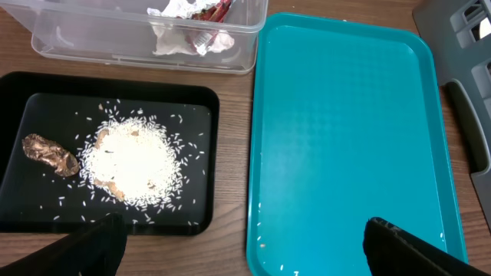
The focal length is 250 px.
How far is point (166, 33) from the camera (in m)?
0.298
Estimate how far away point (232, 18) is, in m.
0.395
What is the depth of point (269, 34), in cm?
40.7
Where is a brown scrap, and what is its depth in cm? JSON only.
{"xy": [50, 155], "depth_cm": 29.3}
